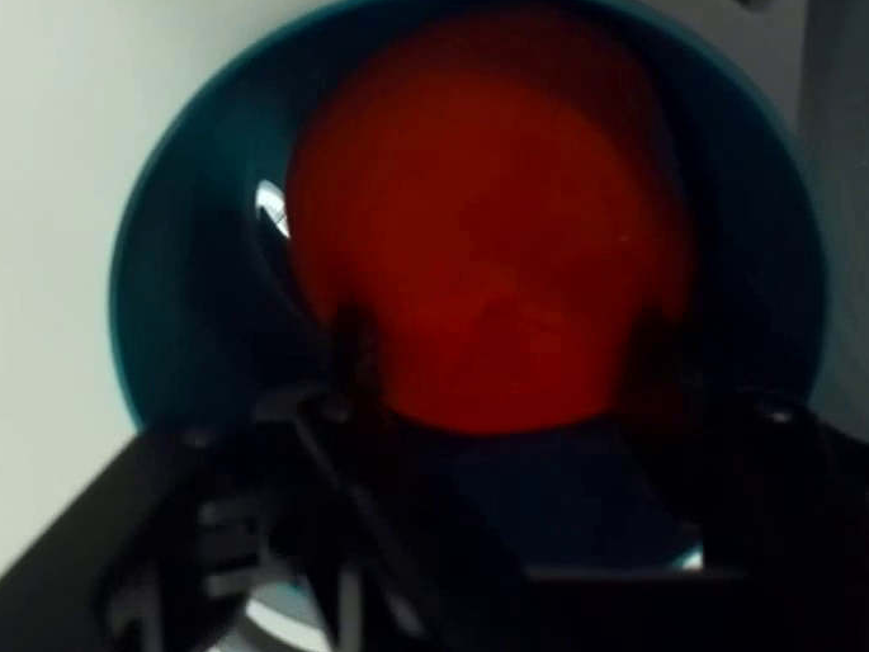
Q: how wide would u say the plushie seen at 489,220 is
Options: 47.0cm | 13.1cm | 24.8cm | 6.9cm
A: 6.9cm
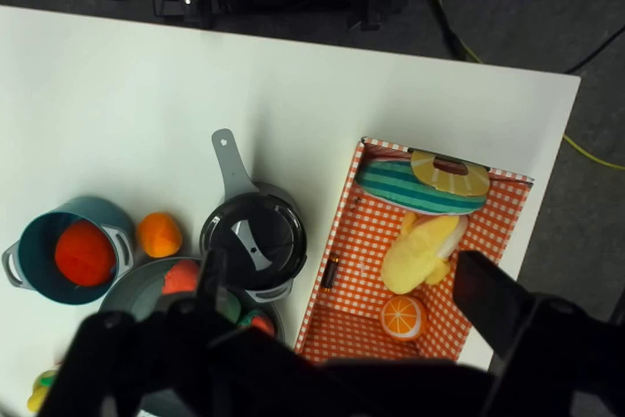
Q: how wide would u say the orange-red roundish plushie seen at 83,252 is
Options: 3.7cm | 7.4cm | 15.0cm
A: 7.4cm
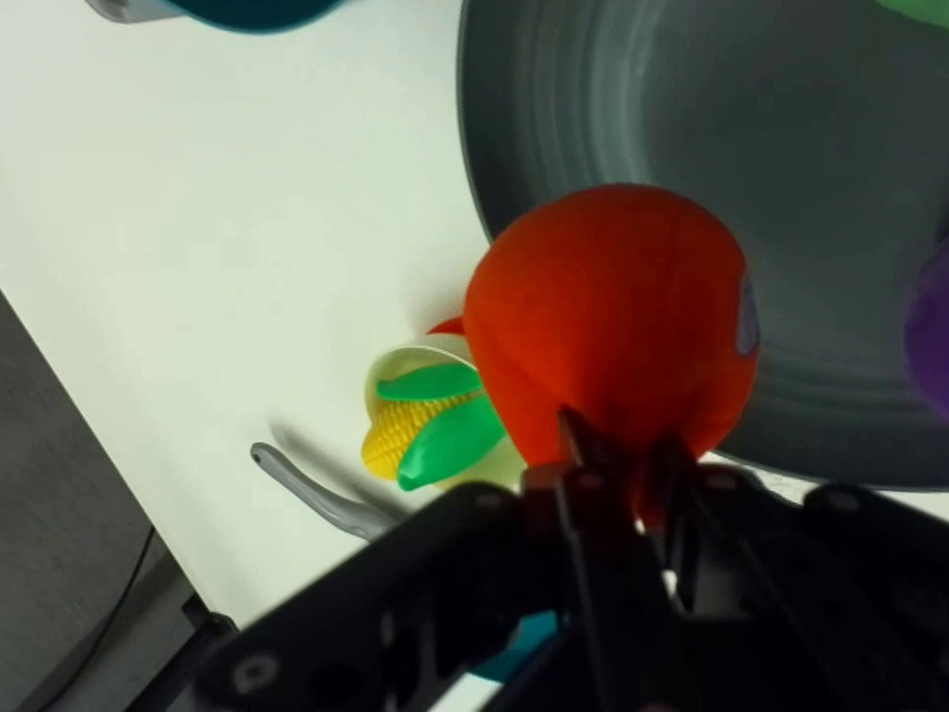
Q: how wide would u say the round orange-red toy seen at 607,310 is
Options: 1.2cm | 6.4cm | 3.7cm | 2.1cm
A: 6.4cm
